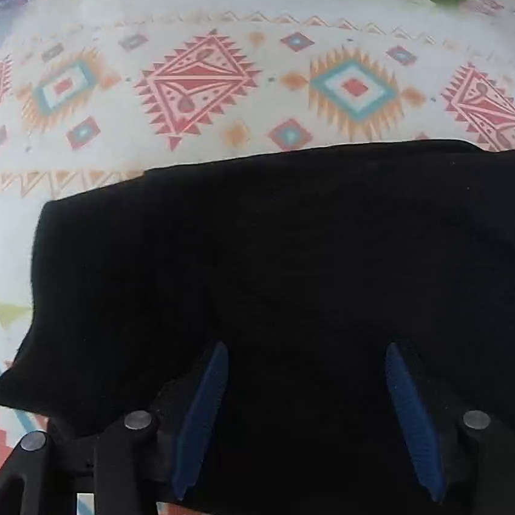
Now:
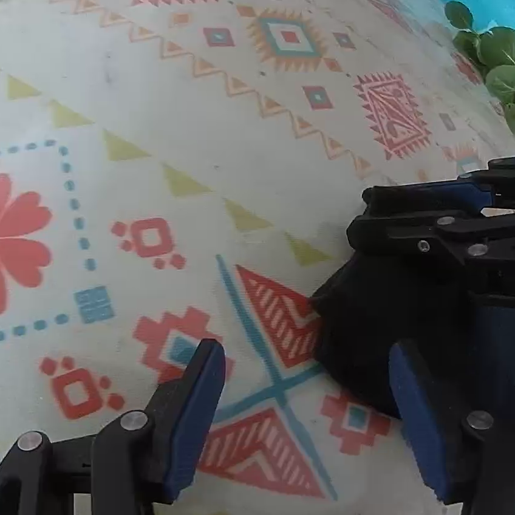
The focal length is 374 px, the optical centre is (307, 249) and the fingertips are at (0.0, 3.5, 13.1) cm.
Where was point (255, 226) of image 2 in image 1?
[14, 316]
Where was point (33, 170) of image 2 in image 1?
out of view
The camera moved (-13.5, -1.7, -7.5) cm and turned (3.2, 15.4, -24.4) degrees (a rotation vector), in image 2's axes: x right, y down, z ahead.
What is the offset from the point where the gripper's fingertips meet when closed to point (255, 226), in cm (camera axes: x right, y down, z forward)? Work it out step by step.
Same point in image 1: (14, 316)
Lens distortion: too large to triangulate
Depth ~ 16.0 cm
Right of the camera = (x - centre x) * depth / focal length = (255 - 307) * 16.0 / 374 = -2.2 cm
Down from the camera = (y - centre y) * depth / focal length = (226 - 249) * 16.0 / 374 = -1.0 cm
From the fingertips = (right, down, depth) - fingertips = (-2.2, -1.0, 16.0) - (0.0, 3.5, 13.1) = (-2.2, -4.5, 2.9) cm
Would closing now pinch that exact spot? no
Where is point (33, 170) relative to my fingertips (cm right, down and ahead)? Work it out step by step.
Same point in image 1: out of view, so can't triangulate
Depth ~ 11.5 cm
Right of the camera ~ -10.7 cm
Down from the camera ~ -3.1 cm
From the fingertips = (right, down, depth) - fingertips = (-10.7, -3.1, 11.5) - (0.0, 3.5, 13.1) = (-10.7, -6.6, -1.6) cm
Would closing now pinch that exact spot? no
